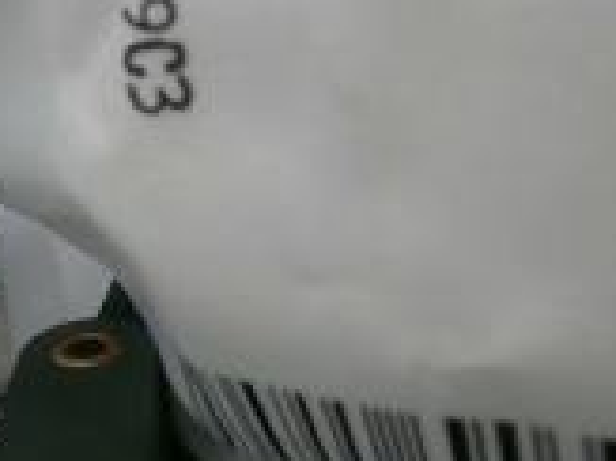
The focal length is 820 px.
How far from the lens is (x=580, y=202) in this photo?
0.052 metres

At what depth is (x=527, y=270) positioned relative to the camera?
0.054 meters

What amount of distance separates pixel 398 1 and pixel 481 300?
0.068ft

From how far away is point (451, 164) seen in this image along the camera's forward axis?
55mm

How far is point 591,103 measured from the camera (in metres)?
0.050

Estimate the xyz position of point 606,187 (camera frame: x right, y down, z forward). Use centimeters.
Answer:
(1.8, -0.3, 5.1)

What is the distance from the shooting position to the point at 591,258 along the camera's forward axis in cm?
5.2

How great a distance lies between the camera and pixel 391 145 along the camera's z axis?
57 mm

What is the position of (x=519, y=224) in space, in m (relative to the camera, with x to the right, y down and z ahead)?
(0.014, 0.000, 0.054)

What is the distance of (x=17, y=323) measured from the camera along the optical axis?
299 mm

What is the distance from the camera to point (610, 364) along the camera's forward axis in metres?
0.053

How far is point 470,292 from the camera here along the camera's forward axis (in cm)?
5.6

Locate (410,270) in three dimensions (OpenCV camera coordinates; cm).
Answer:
(0.7, 0.3, 5.8)
